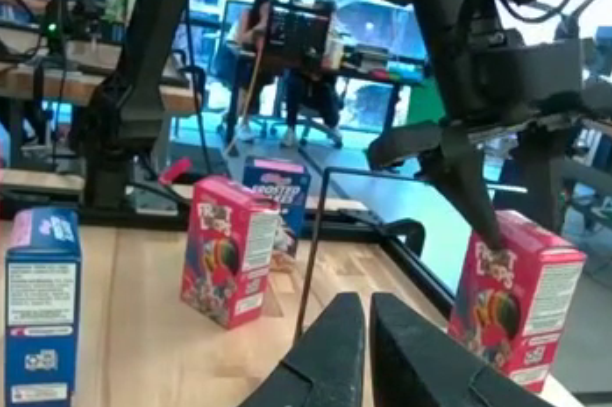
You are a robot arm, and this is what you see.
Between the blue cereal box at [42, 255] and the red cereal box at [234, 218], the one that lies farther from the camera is the red cereal box.
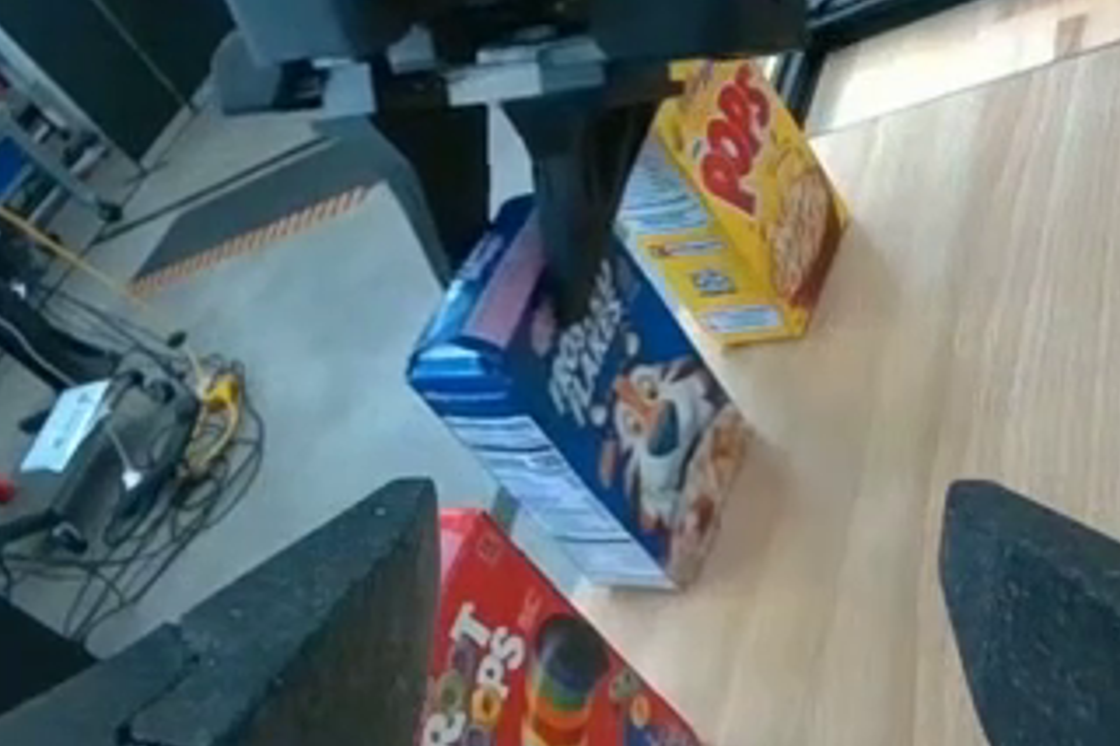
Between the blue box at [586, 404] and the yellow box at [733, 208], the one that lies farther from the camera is the yellow box.
